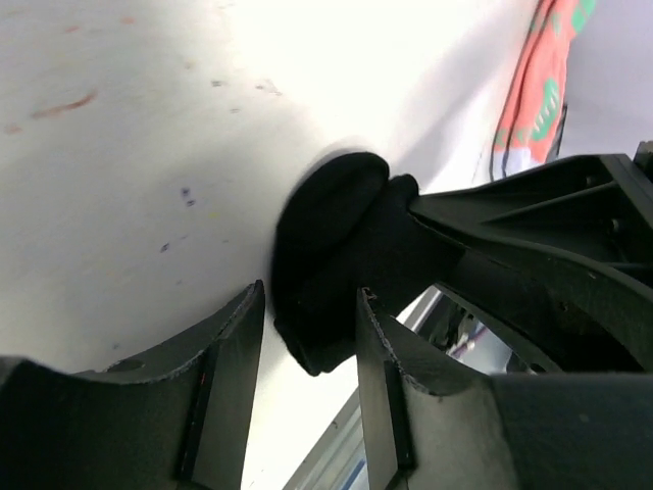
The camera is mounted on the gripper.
Pixel column 498, row 467 is how far from the camera? Roughly is fine. Tell me briefly.
Depth: 3 cm.

Pixel column 309, row 69 is how far from the camera? Roughly is fine. Tell me briefly.
Depth: 14 cm.

Pixel column 552, row 221 is how far from the camera? Roughly is fine. Tell me briefly.
Depth: 15 cm.

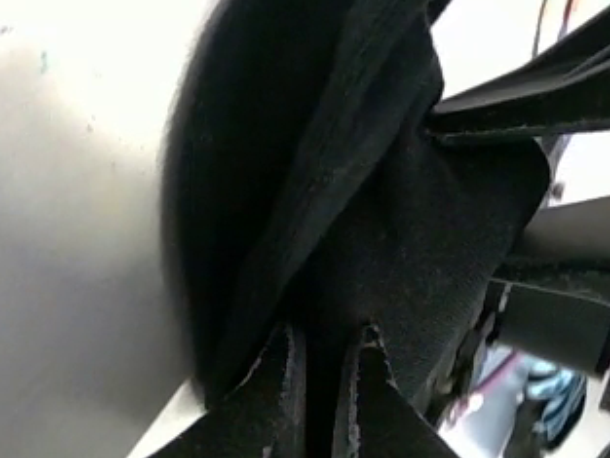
Pixel column 571, row 88 is how far from the camera? Roughly is fine. Tell me briefly.
Depth: 14 cm.

Pixel column 564, row 10 is how far from the camera? Roughly is fine. Tell me briefly.
Depth: 34 cm.

Pixel column 353, row 2 is how far from the camera? Roughly is fine. Tell me briefly.
Depth: 14 cm.

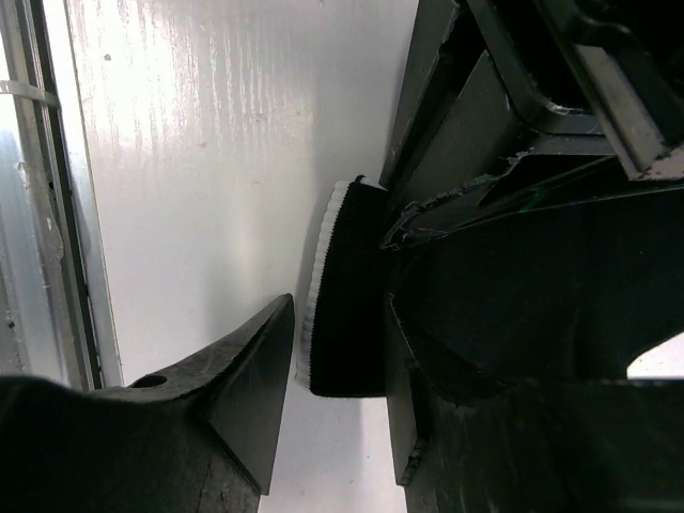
Pixel column 369, row 88 is how far from the camera? Roughly is fine. Tell me briefly.
Depth: 15 cm.

Pixel column 357, row 127 is how far from the camera? Roughly is fine. Tell me briefly.
Depth: 15 cm.

Pixel column 479, row 234 is how far from the camera? Roughly is fine. Tell me briefly.
Depth: 16 cm.

